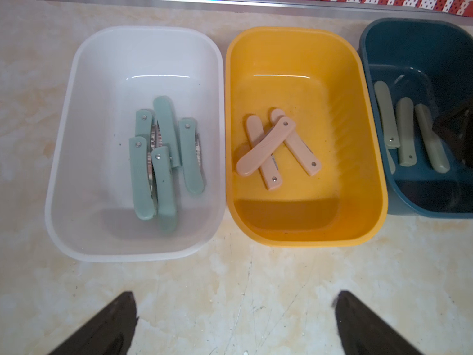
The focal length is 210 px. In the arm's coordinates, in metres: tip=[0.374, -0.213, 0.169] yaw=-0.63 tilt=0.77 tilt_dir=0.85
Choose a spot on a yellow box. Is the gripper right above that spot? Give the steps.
Yellow box: at (296, 70)
Spot straight below the gripper: (222, 272)
Gap right in the image ≈ 0.106 m
Gap up in the image ≈ 0.259 m
Image right, in the arm's axes = (cos(yaw), sin(yaw)) = (cos(-0.63), sin(-0.63)) = (0.808, -0.589)
Image up, in the arm's axes = (-sin(yaw), cos(yaw)) = (0.589, 0.808)
Move = gap right × image right + gap up × image up = 0.106 × (0.808, -0.589) + 0.259 × (0.589, 0.808) = (0.238, 0.147) m
Target = tip + move = (0.374, -0.213) + (0.238, 0.147) = (0.612, -0.066) m
Length of the move = √(0.238² + 0.147²) = 0.280 m
Lined up (within 0.02 m)? 0.280 ≥ 0.02, so no
